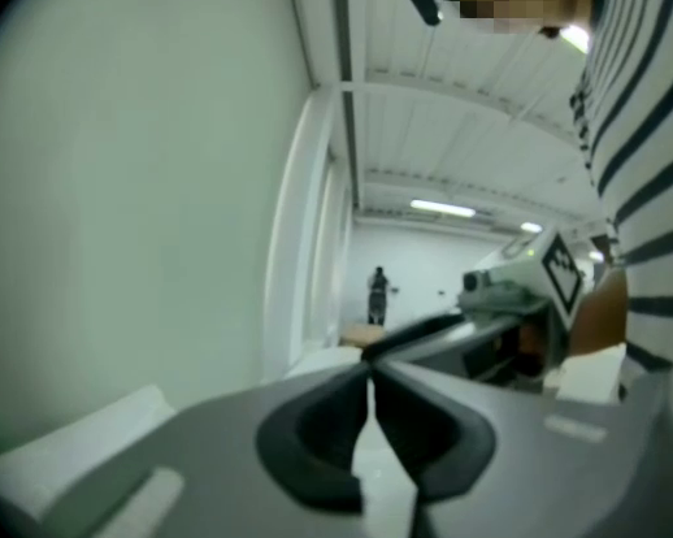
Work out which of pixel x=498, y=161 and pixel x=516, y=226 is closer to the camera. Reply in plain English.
Between pixel x=516, y=226 and pixel x=498, y=161, the nearer to the camera turns out to be pixel x=498, y=161.

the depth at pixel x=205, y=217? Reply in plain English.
The camera sees pixel x=205, y=217 at a depth of 1.9 feet.

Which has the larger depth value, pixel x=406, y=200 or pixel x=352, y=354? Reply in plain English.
Measured from the camera, the farther of pixel x=406, y=200 and pixel x=352, y=354 is pixel x=406, y=200.

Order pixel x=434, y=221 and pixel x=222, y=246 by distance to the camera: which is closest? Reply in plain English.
Of pixel x=434, y=221 and pixel x=222, y=246, the one in front from the camera's view is pixel x=222, y=246.

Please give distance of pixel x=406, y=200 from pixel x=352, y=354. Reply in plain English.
Measured point to point, pixel x=406, y=200 and pixel x=352, y=354 are 9.0 feet apart.

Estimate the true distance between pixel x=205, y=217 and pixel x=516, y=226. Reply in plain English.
A straight line from pixel x=205, y=217 to pixel x=516, y=226 would be 16.0 feet long.

